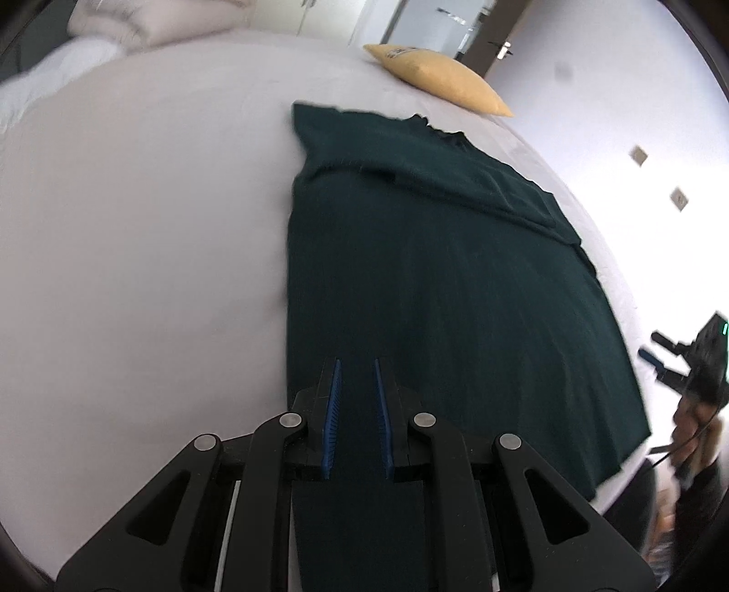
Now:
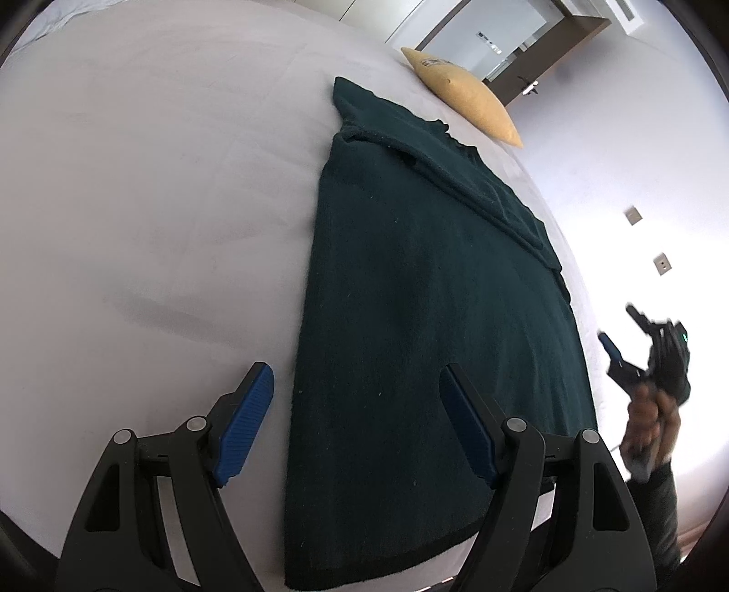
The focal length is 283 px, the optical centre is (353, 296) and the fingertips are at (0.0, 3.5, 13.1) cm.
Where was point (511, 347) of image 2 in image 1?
[536, 360]
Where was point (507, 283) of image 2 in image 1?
[522, 282]
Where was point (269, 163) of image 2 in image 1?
[228, 238]
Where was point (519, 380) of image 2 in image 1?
[550, 397]
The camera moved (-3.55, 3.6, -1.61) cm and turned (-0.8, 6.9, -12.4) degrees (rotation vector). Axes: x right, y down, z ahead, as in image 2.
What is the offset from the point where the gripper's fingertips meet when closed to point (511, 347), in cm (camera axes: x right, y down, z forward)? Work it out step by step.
Match in image 1: (536, 360)
Lens distortion: too large to triangulate
Depth ≈ 25.1 cm
Right of the camera ≈ 16.1 cm
Down from the camera ≈ 5.2 cm
From the fingertips = (right, down, depth) − fingertips = (16.1, 5.2, 25.1) − (0.0, 3.5, 13.1) = (16.1, 1.7, 12.0) cm
Between the fingers? no
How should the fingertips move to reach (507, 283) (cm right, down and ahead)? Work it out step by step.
Match in image 1: (522, 282)
Lens distortion: too large to triangulate
Depth ≈ 30.9 cm
Right of the camera ≈ 18.9 cm
Down from the camera ≈ -1.6 cm
From the fingertips = (right, down, depth) − fingertips = (18.9, -1.6, 30.9) − (0.0, 3.5, 13.1) = (18.9, -5.1, 17.8) cm
Between the fingers? no
